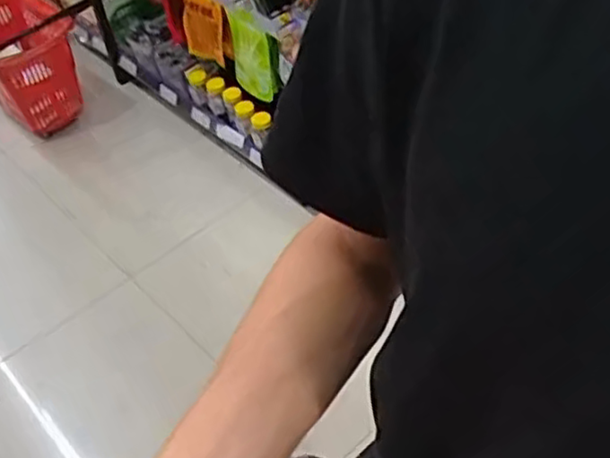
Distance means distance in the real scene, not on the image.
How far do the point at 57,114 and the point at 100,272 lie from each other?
63.8cm

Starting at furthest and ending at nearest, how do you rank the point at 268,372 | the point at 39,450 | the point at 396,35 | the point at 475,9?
the point at 39,450, the point at 268,372, the point at 396,35, the point at 475,9

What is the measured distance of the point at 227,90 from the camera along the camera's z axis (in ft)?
6.641

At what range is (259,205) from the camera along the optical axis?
1.997 meters

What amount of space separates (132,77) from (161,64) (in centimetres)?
17.3

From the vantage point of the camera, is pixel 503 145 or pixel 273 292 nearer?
pixel 503 145

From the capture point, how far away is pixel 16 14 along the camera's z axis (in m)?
2.233

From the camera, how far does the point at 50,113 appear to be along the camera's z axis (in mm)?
2245

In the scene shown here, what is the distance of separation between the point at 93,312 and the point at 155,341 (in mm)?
205

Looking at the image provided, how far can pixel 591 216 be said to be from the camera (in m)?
0.241

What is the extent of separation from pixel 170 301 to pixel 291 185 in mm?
1566

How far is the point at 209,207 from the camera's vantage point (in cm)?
201.3

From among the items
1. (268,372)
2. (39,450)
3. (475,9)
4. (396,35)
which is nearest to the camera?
(475,9)

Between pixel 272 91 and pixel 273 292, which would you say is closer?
pixel 273 292

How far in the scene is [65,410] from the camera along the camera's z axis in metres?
1.794

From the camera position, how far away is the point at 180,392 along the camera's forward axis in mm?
1973

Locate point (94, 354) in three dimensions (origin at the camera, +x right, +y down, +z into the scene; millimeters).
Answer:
(-546, 326, 1808)

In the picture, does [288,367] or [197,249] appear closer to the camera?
[288,367]

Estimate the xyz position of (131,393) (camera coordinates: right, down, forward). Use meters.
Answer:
(-0.472, 0.449, 1.891)

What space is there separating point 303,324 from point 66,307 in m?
1.633

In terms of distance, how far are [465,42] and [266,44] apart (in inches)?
62.84

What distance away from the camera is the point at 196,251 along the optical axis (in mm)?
1896

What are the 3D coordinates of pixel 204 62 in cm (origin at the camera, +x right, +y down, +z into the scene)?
(-28.9, -48.2, 204.1)
